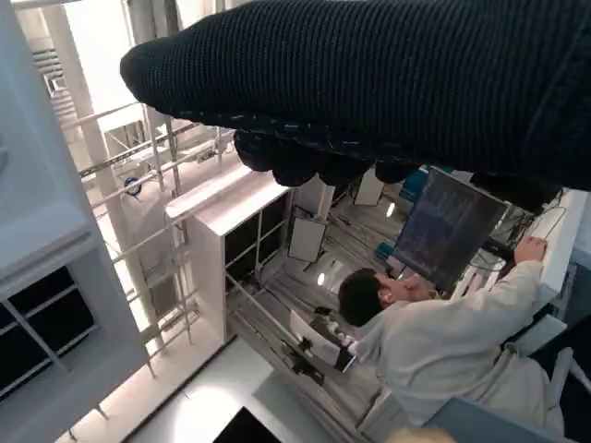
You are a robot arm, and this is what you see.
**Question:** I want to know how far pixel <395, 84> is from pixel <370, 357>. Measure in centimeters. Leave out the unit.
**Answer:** 116.0

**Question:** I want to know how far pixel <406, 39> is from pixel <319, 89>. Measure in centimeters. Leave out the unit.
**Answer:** 1.7

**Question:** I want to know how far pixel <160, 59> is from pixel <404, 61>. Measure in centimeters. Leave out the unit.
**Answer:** 5.4

